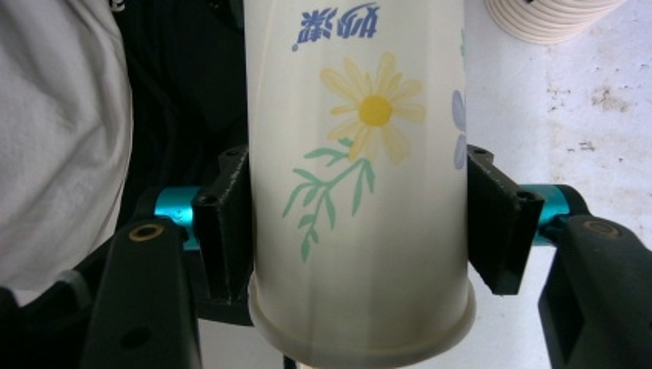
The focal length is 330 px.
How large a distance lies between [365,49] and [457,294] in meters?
0.06

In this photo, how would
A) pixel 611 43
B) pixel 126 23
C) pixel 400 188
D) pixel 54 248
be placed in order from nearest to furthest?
pixel 400 188, pixel 611 43, pixel 54 248, pixel 126 23

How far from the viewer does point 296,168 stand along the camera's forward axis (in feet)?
0.23

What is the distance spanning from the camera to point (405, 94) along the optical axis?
0.07 meters

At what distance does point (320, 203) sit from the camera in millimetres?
70

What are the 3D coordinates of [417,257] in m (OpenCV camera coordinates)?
(0.020, 0.016, 0.072)

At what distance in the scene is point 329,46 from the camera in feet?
0.22

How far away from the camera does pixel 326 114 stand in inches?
2.68

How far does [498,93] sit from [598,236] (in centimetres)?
16.5

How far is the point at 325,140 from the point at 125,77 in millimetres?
363

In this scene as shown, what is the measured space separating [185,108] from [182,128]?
2.2 centimetres

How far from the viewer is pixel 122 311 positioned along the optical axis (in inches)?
2.00

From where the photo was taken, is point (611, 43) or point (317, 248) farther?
point (611, 43)

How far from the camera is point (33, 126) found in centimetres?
28.2

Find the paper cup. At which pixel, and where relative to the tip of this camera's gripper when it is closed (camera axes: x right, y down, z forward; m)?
(362,185), offset (-0.001, -0.008, -0.044)

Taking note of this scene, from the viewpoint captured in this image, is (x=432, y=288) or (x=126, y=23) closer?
(x=432, y=288)

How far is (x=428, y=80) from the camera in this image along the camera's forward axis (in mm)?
70

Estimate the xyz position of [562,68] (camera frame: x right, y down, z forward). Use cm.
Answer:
(14.6, -7.2, 20.3)
